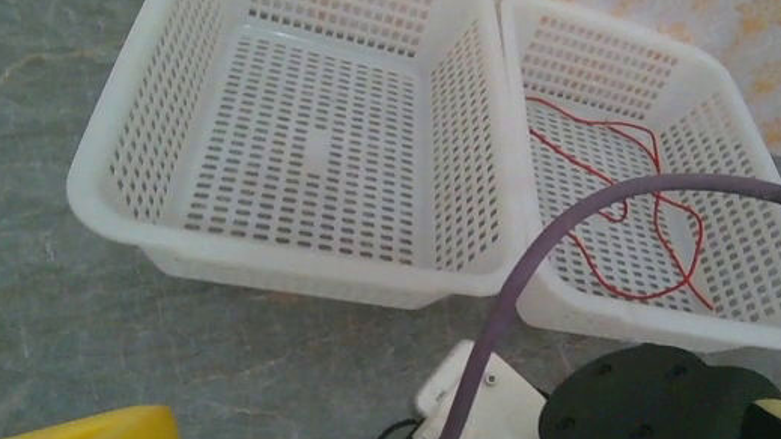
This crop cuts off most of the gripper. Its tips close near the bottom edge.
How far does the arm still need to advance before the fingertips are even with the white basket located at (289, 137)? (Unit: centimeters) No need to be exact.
about 41 cm
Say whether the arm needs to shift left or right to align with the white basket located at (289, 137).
left
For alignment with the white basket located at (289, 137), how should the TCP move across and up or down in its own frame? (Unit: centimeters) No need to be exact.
left: 14 cm and down: 9 cm
